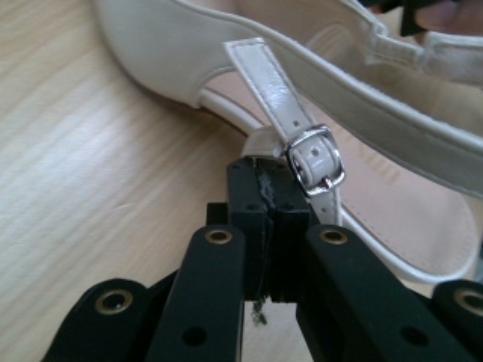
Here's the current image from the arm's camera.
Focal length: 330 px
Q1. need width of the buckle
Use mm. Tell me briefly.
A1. Best guess: 15 mm.

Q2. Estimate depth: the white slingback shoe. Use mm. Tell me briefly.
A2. 125 mm.

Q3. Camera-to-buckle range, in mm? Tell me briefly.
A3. Roughly 94 mm.

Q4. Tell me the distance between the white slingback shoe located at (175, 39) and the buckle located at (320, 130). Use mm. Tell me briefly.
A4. roughly 68 mm

